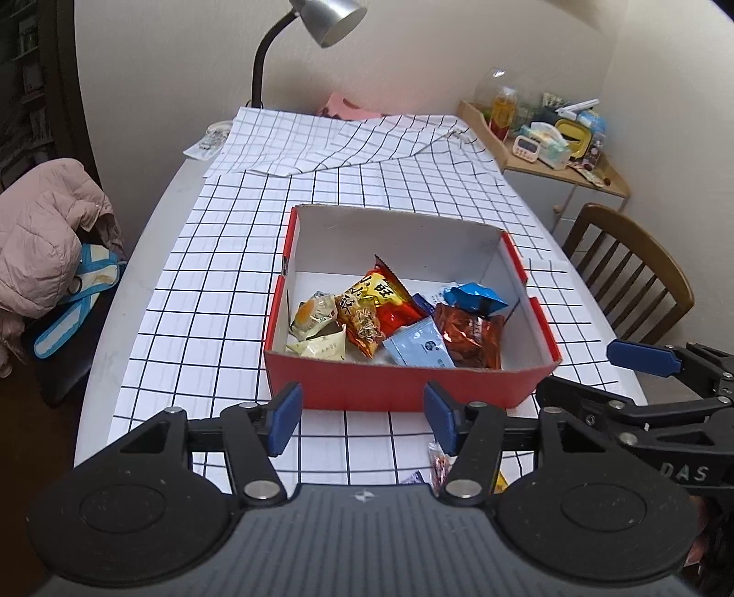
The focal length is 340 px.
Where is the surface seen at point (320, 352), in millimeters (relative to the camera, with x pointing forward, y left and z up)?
(346, 43, -46)

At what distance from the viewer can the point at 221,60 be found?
2.445 feet

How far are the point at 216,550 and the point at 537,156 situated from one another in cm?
106.6

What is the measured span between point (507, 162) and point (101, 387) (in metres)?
0.963

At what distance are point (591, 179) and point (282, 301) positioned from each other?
3.569 feet

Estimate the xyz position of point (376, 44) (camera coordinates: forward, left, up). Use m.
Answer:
(0.796, -0.039, 0.769)

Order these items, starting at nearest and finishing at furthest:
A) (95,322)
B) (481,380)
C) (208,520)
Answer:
(208,520), (481,380), (95,322)

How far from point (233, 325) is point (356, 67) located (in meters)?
0.871

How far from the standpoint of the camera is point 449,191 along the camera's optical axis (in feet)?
2.284

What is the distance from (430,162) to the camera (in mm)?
780

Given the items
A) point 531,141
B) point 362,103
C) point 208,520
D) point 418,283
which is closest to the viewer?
point 208,520

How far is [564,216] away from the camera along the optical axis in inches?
37.76

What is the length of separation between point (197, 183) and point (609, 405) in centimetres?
71.9

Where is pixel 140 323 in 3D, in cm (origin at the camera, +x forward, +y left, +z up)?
(38.0, 29.1, -2.2)

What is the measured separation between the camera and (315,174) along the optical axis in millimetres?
664

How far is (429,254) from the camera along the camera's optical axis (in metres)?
0.461

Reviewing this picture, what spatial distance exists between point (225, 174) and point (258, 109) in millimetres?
276

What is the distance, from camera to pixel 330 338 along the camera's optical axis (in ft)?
1.176

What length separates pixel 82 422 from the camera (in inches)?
10.97

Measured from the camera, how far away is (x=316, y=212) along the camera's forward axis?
40.7cm

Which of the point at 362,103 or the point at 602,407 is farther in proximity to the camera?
the point at 362,103

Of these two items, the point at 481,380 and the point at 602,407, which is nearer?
the point at 602,407

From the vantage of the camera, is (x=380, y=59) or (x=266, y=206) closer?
(x=266, y=206)
